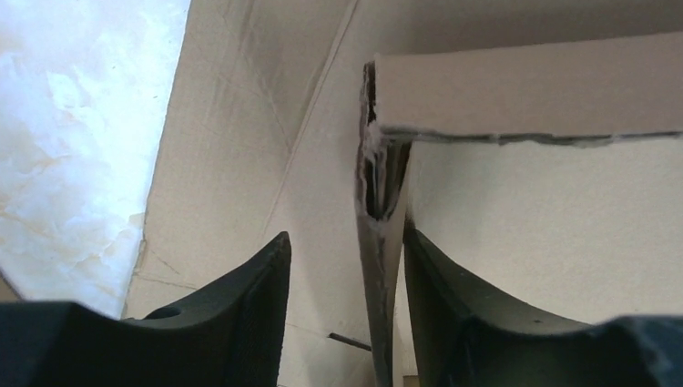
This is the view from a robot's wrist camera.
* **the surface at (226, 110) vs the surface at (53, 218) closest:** The surface at (226, 110)
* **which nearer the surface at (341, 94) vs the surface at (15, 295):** The surface at (341, 94)
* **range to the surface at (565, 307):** 0.220 meters
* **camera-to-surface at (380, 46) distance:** 0.163 meters
